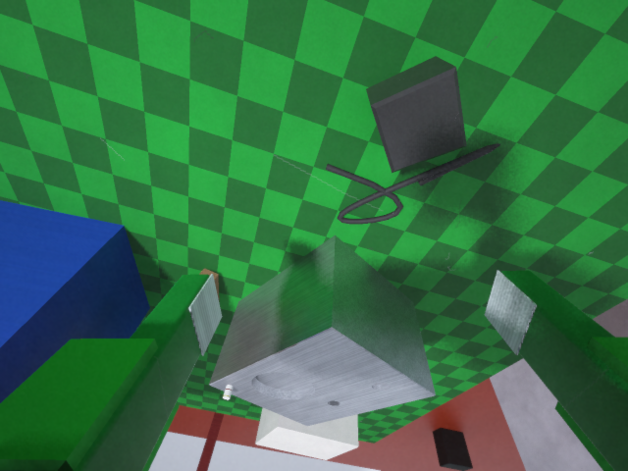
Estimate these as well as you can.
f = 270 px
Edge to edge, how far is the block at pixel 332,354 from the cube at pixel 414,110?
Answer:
Approximately 6.2 cm
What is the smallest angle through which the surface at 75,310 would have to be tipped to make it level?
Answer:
Approximately 90 degrees
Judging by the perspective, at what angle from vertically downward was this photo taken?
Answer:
Approximately 40 degrees
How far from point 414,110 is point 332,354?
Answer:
Approximately 11.7 cm
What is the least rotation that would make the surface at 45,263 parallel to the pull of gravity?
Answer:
Approximately 0 degrees
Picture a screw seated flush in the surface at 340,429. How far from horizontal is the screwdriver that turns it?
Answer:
Approximately 0 degrees
